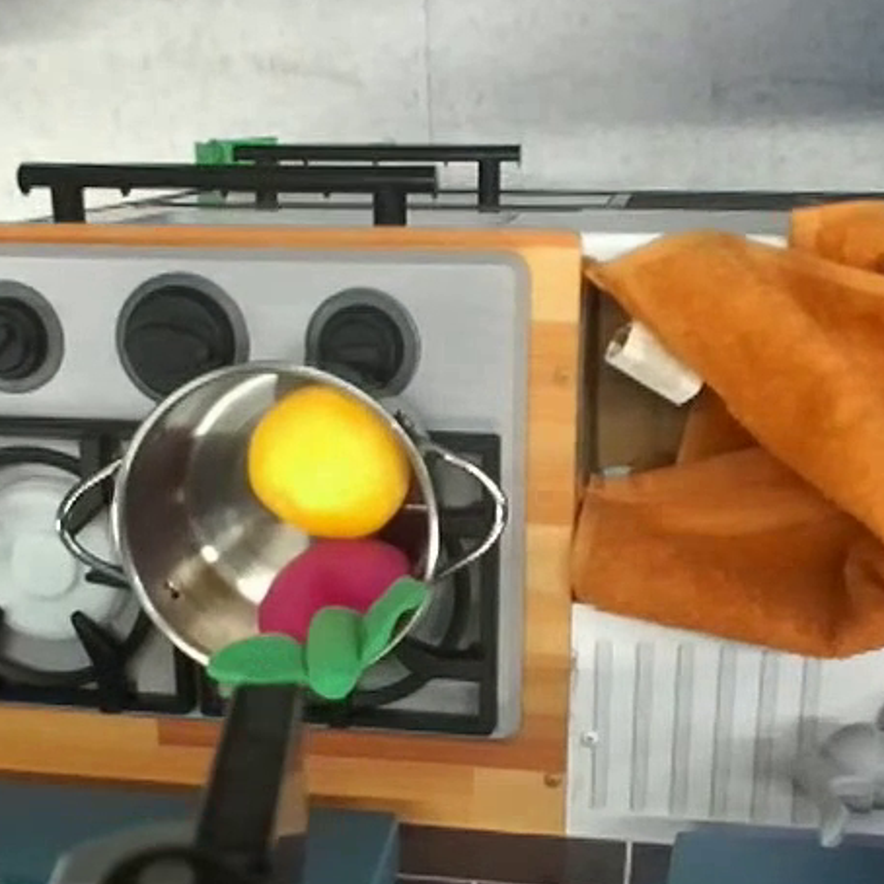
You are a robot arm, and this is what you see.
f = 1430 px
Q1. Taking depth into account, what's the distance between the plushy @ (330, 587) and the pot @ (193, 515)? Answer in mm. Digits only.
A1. 75

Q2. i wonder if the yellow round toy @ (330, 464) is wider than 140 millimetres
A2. no

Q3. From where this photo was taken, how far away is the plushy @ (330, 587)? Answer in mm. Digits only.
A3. 549

